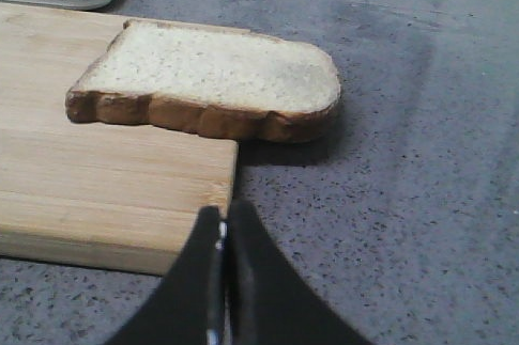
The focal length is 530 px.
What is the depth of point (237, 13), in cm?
49.1
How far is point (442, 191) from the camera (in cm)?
26.6
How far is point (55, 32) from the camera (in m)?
0.372
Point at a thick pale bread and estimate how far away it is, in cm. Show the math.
Location: (218, 82)
Edge pixels: (88, 68), (339, 96)
Span in the image = sqrt((339 - 88)^2 + (96 - 68)^2) = 253 px
Physical span ≈ 13.6 cm
Distance from the camera = focal length * physical span / span in the image = 530 * 13.6 / 253 = 28.5 cm
